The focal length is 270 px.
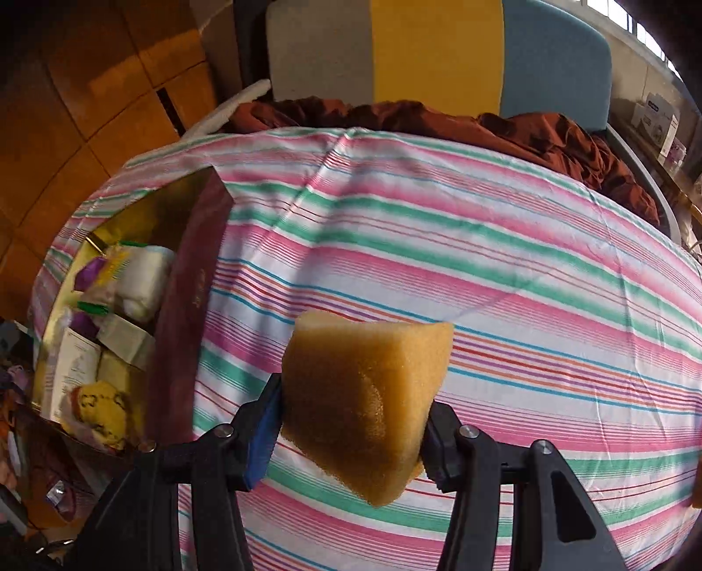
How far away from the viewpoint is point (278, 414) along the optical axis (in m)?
0.099

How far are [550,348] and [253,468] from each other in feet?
0.658

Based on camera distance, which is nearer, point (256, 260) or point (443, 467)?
point (443, 467)

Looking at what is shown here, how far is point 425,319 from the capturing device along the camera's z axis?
17.9 centimetres

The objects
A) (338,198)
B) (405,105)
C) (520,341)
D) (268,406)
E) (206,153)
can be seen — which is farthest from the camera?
(206,153)

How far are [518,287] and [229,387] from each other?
0.755 feet

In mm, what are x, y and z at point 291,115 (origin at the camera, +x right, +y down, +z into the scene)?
(-103, -367, 415)

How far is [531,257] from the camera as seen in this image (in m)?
0.192

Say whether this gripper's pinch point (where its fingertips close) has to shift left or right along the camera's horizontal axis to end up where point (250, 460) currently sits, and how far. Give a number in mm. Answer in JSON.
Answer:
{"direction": "left", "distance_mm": 29}

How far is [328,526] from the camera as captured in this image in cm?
12.0

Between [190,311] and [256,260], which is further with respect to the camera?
[256,260]

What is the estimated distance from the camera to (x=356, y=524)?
120 millimetres

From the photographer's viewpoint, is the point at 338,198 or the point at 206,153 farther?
the point at 206,153

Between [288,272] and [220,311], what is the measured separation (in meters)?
0.063

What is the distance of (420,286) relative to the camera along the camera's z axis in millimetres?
191

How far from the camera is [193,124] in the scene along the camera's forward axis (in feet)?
2.863

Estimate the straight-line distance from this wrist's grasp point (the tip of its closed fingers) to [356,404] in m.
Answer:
0.048

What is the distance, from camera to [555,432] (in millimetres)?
127

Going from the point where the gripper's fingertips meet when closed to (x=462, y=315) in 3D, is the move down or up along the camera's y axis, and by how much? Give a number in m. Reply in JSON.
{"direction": "up", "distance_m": 0.031}

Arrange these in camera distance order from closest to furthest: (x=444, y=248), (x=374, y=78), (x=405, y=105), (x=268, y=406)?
(x=268, y=406) → (x=444, y=248) → (x=405, y=105) → (x=374, y=78)

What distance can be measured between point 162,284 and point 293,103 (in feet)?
1.478

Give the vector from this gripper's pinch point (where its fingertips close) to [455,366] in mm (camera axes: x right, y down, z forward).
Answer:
(70, 2, 32)

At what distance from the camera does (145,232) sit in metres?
0.289

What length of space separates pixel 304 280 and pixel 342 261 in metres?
0.033

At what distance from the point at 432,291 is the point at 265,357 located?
5.00 inches

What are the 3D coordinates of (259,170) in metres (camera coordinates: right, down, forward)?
(-0.107, -0.170, 0.294)

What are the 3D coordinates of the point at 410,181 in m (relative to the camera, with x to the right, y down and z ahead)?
(0.066, -0.126, 0.245)
